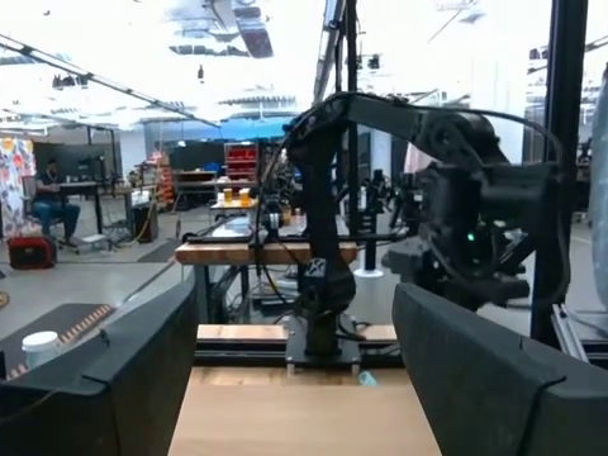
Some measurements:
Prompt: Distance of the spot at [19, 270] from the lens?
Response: 4.42 m.

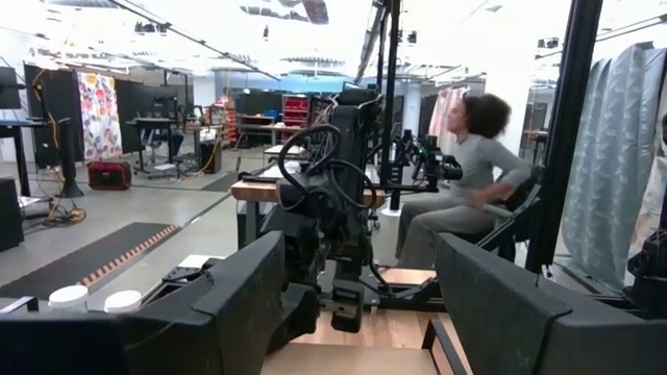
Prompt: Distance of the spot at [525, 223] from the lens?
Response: 0.62 m.

